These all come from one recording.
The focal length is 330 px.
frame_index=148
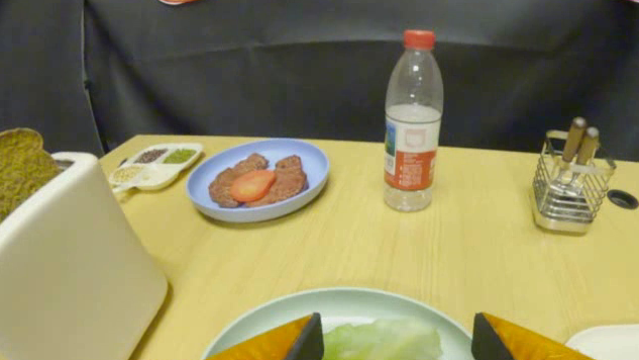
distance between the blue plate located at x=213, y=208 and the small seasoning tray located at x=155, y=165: 10.1 inches
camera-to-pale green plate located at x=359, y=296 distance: 9.2 inches
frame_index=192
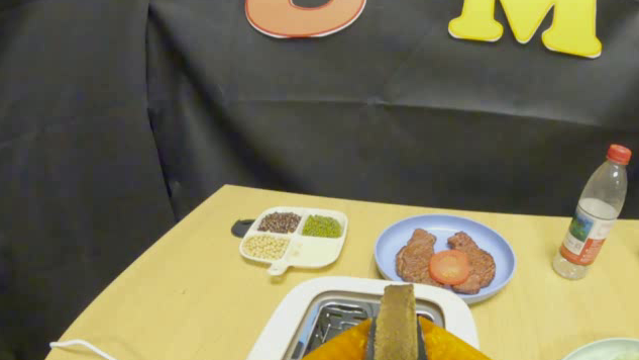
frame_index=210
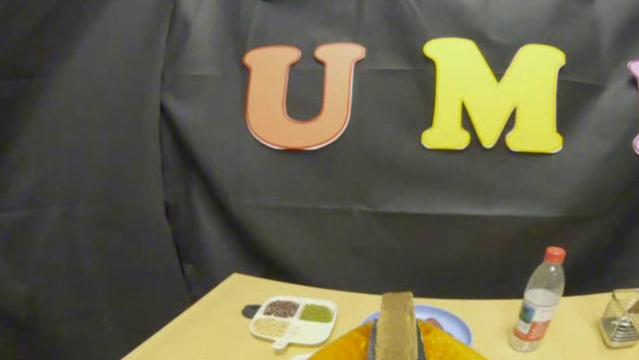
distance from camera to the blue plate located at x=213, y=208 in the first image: 14.7 inches
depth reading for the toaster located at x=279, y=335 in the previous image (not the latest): 6.3 inches
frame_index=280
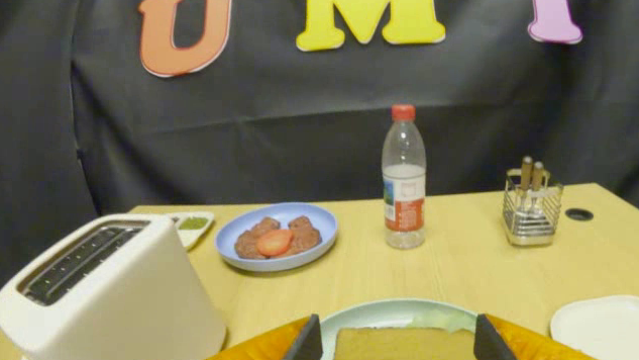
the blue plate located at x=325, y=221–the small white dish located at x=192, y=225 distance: 10.7 inches
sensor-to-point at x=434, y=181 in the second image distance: 27.2 inches
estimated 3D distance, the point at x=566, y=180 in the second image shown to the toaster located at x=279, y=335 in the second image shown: 29.3 inches
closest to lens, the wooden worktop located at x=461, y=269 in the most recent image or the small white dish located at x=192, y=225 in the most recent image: The wooden worktop
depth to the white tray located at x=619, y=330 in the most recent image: 7.2 inches
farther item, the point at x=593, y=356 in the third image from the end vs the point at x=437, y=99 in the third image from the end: The point at x=437, y=99 in the third image from the end
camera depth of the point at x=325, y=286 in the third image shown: 33.2 inches
